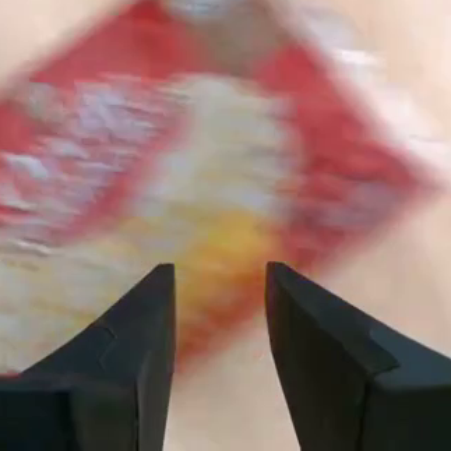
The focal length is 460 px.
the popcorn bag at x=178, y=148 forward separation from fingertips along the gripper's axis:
5 cm.
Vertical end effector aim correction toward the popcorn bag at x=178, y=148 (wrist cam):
Up.
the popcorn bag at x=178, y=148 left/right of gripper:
Left.
